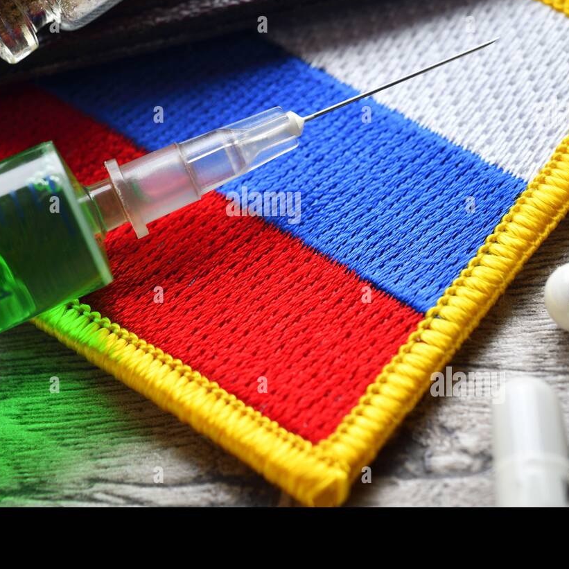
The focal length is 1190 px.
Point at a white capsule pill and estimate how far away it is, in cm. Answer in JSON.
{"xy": [529, 445], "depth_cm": 12.7}
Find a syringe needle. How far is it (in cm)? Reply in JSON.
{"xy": [397, 81], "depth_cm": 14.4}
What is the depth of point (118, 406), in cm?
14.1
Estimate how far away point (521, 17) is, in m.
0.160
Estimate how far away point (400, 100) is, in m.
0.156
